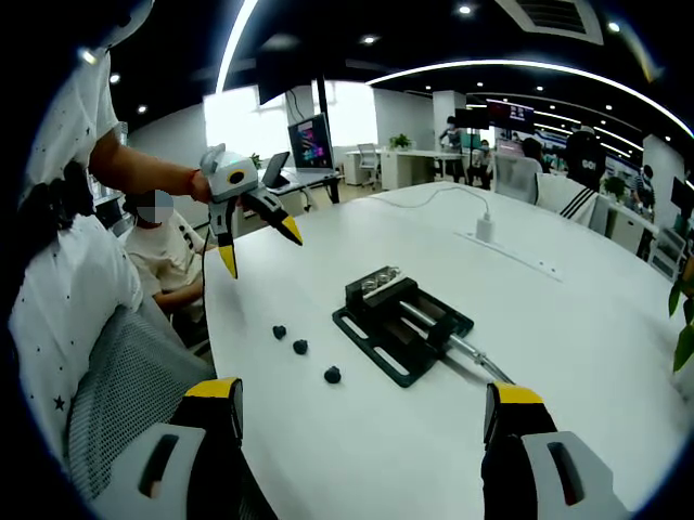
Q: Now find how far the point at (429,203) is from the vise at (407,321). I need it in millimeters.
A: Approximately 620 mm.
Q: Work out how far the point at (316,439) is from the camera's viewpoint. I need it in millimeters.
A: Approximately 181 mm.
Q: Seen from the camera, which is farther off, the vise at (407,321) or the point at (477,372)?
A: The vise at (407,321).
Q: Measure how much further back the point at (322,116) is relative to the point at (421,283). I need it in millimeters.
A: Approximately 307 mm.
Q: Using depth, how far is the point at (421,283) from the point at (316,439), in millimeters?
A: Approximately 291 mm.
